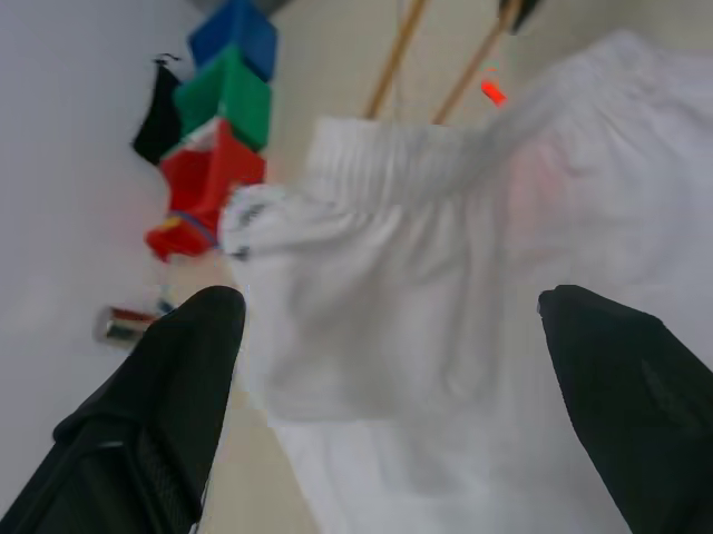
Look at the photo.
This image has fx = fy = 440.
From the camera's viewpoint, the closer of the spot at [391, 451] and the spot at [628, 503] is the spot at [628, 503].
Relative to the camera, the spot at [560, 217] sits at a depth of 283 mm.
When the spot at [162, 515] and the spot at [546, 253] are compared by distance to the camera, the closer is the spot at [162, 515].
Measured from the camera, the farther of the spot at [696, 96] and the spot at [186, 240] is the spot at [186, 240].
The distance of the spot at [391, 451] from the spot at [696, 96] is about 295 mm.
